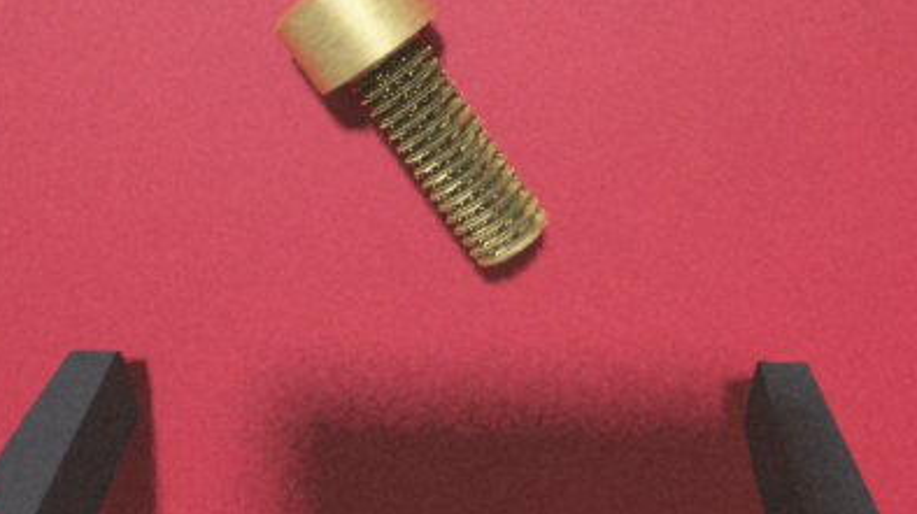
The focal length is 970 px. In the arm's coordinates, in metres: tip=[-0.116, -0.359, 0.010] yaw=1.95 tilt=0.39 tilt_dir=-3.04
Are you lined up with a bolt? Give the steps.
Bolt: at (413, 96)
Going straight down, the gripper lands at: (435, 351)
Offset right in the picture: about -0.002 m
Offset up in the picture: about 0.040 m
Picture right, in the arm's axes = (cos(yaw), sin(yaw)) = (cos(1.95), sin(1.95)) = (-0.370, 0.929)
Picture up, in the arm's axes = (-sin(yaw), cos(yaw)) = (-0.929, -0.370)
Move = offset right * picture right + offset up * picture up = -0.002 * (-0.370, 0.929) + 0.040 * (-0.929, -0.370) = (-0.036, -0.017) m
Target = tip + move = (-0.116, -0.359) + (-0.036, -0.017) = (-0.152, -0.376) m
Distance to move = sqrt((-0.036)^2 + (-0.017)^2) = 0.040 m
Lined up (within 0.02 m)? 0.040 >= 0.02, so no
